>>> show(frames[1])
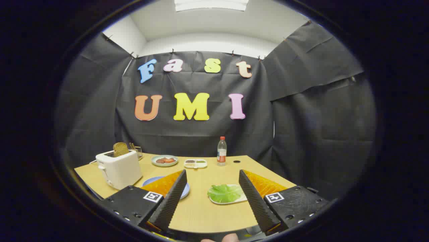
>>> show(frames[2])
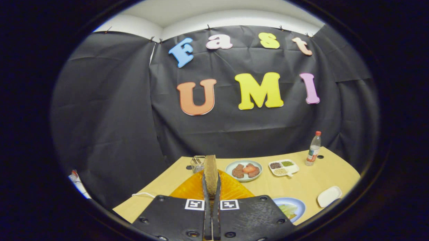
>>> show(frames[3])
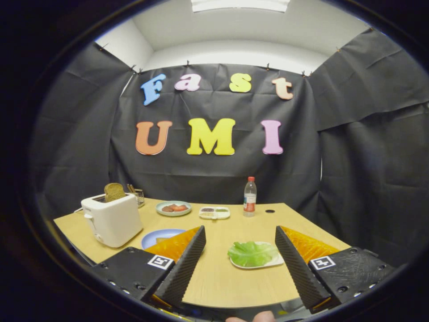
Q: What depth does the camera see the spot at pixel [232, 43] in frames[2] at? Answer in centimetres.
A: 74.4 centimeters
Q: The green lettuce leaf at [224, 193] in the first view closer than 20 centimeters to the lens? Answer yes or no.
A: no
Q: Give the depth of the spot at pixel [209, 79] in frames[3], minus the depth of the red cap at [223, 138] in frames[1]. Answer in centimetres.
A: 38.7 centimeters
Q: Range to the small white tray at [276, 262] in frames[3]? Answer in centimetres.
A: 25.6 centimeters
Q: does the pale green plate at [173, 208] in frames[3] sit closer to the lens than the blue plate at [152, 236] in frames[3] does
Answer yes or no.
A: no
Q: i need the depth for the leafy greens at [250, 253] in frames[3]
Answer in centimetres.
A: 30.2 centimeters
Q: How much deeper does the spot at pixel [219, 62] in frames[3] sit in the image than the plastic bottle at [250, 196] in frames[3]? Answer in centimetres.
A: 42.7 centimeters
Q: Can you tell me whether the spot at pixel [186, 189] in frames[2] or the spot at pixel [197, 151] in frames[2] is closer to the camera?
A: the spot at pixel [186, 189] in frames[2]
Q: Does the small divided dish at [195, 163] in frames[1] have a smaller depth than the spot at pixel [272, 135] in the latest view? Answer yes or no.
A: yes
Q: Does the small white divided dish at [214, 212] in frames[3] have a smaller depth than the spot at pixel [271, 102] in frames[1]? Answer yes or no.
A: yes
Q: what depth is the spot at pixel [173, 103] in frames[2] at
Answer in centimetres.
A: 89.0 centimeters
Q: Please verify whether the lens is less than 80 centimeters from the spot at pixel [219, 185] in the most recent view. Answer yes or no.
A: no
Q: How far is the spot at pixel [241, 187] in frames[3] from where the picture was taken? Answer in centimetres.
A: 101.9 centimeters
